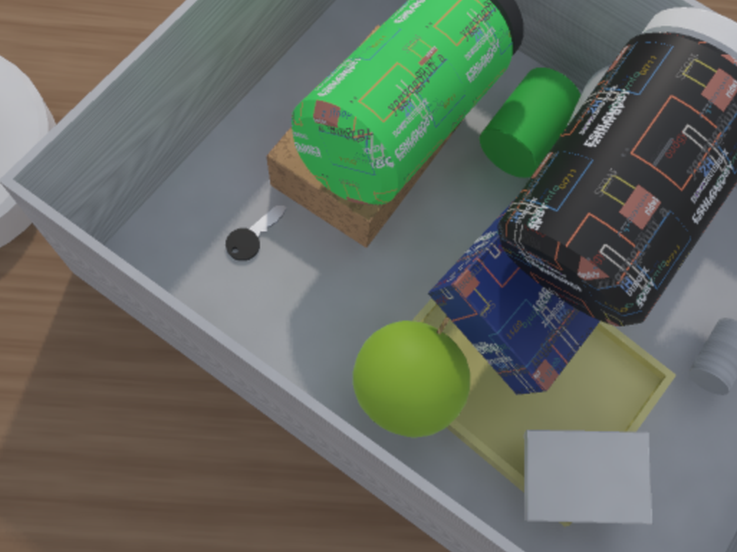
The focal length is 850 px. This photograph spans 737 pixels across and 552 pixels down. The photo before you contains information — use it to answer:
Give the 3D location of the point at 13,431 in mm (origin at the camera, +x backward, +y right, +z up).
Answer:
(-476, -192, -85)

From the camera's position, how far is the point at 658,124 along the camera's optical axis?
35.9 centimetres

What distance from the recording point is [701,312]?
513 mm

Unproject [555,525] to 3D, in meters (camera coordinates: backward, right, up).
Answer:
(-0.466, 0.103, -0.138)

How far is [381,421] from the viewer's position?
433 millimetres

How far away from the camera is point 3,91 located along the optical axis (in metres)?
0.508

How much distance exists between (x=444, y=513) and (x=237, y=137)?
0.922 feet

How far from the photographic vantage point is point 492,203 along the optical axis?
0.532 metres

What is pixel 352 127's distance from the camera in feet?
1.339

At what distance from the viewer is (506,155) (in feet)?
1.715

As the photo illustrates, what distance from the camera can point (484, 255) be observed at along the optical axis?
42.0cm

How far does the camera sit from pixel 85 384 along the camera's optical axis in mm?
486

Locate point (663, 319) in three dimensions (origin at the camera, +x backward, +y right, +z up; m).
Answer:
(-0.510, 0.180, -0.027)
